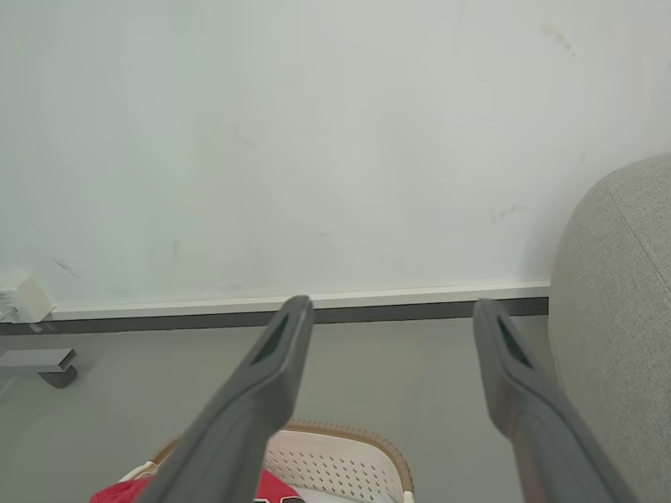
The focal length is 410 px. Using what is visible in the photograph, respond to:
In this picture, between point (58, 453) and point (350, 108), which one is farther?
point (58, 453)

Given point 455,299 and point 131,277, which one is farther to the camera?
point 131,277

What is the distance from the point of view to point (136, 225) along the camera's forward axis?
785 mm

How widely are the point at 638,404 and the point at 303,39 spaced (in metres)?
0.528

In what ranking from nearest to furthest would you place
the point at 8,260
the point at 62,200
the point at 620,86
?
the point at 620,86 < the point at 62,200 < the point at 8,260

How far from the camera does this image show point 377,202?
2.093 ft

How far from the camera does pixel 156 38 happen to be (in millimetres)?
584

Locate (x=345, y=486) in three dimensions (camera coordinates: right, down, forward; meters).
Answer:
(0.011, 0.284, 0.473)

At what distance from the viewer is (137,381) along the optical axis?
831 millimetres

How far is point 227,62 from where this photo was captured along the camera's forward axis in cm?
57.7

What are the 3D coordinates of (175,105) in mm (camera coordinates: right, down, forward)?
(-223, -205, 632)

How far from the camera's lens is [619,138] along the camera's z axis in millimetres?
494

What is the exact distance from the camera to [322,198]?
2.162 feet

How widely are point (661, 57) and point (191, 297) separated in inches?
33.52

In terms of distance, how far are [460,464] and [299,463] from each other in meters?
0.213

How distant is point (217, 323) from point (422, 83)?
2.035 ft

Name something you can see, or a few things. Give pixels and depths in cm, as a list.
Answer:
- basket [344,457]: 44.5 cm

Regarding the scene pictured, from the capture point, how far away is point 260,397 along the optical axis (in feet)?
0.269
